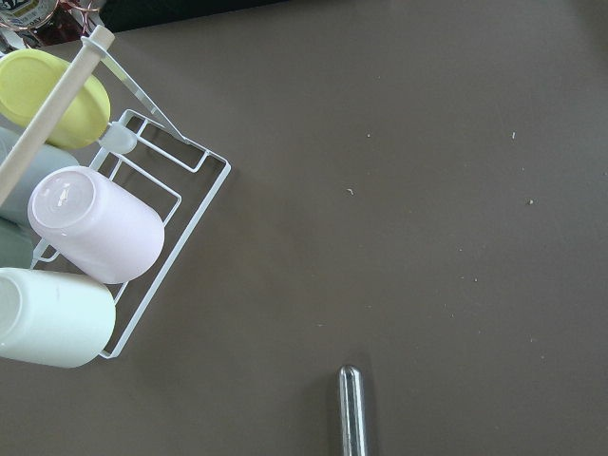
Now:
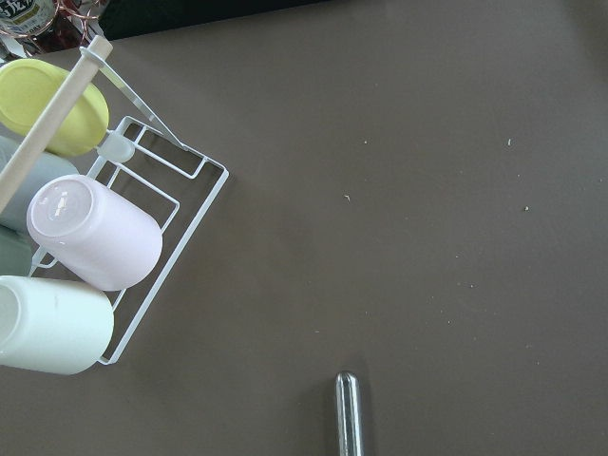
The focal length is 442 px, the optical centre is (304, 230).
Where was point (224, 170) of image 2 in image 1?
[226, 164]
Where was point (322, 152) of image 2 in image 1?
[325, 145]
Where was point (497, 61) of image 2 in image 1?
[501, 53]
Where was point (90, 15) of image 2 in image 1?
[91, 8]
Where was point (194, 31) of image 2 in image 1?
[195, 24]
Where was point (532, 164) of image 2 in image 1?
[536, 157]
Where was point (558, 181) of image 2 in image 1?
[562, 175]
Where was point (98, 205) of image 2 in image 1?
[100, 197]
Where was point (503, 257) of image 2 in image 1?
[507, 251]
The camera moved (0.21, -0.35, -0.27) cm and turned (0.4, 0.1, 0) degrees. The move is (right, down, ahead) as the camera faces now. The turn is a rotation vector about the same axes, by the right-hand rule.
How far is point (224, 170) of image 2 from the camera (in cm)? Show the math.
In image 1: (226, 164)
Lens distortion: small
With the camera's turn undone = (226, 164) rotated by (-0.4, -0.1, 0) degrees = (225, 167)
Disparity in y = 167 - 170 = -3 px, too small to triangulate
Depth ≈ 46.6 cm
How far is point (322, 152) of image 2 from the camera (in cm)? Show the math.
In image 1: (325, 145)
Lens distortion: small
With the camera's turn undone = (325, 145) rotated by (-0.4, -0.1, 0) degrees = (324, 148)
Disparity in y = 148 - 152 = -4 px, too small to triangulate
Depth ≈ 46.8 cm
